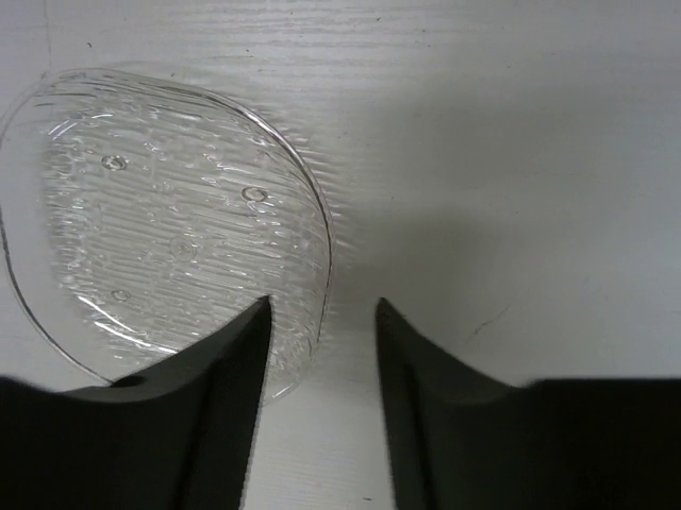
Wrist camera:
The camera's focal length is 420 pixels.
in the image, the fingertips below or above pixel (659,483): above
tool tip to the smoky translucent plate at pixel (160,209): 0.087 metres
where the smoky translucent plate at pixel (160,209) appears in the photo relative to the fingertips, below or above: above
